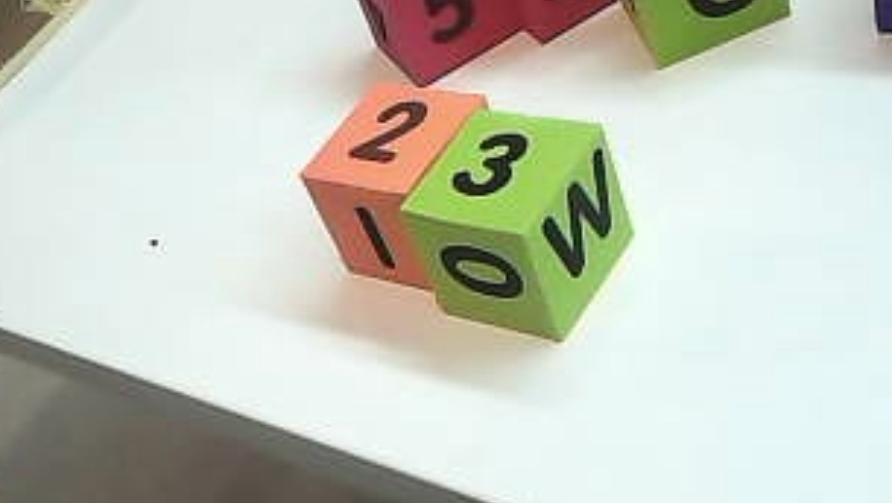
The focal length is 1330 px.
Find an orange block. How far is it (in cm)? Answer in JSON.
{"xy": [361, 176], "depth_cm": 45.7}
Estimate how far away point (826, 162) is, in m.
0.442
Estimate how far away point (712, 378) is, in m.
0.402
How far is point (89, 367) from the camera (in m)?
0.541
